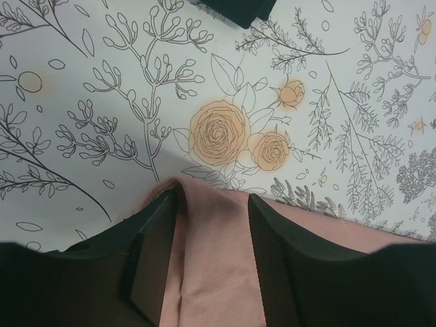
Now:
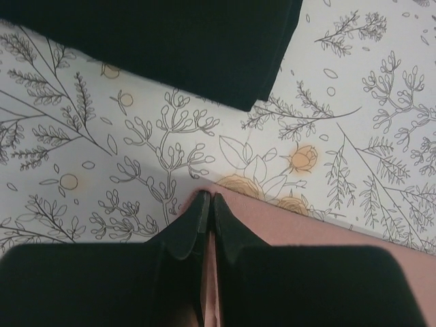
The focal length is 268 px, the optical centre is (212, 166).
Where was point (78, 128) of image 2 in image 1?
[44, 13]
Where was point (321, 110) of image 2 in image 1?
[314, 45]
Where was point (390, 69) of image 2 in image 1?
[379, 13]
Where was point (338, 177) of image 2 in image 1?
[320, 118]
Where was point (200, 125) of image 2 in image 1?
[192, 37]
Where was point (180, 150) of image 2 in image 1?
[168, 64]
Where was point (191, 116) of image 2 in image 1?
[184, 24]
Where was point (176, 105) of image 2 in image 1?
[168, 8]
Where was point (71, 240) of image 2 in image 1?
[32, 156]
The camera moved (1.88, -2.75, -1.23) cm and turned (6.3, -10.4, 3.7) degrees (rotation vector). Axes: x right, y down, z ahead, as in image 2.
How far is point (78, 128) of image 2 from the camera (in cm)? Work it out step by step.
Match in image 1: (44, 13)
Lens distortion: small
With the camera's turn undone = (44, 13) rotated by (-6.3, 10.4, -3.7) degrees = (105, 69)
Shift in y = 69 - 128 = -59 px
Pixels from centre = 69 - 166 = -97 px
Depth = (focal length * move down - pixels from centre * move ahead) / shift = (268 * (-2.75) - (-97) * (-1.23)) / (-59) = (-737 - 119.31) / (-59) = -856.31 / (-59) = 14.5 cm
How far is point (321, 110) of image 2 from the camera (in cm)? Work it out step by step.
Match in image 1: (314, 45)
Lens distortion: small
With the camera's turn undone = (314, 45) rotated by (-6.3, 10.4, -3.7) degrees = (360, 62)
Shift in y = 62 - 110 = -48 px
Pixels from centre = 62 - 166 = -104 px
Depth = (focal length * move down - pixels from centre * move ahead) / shift = (268 * (-2.75) - (-104) * (-1.23)) / (-48) = (-737 - 127.92) / (-48) = -864.92 / (-48) = 18.0 cm
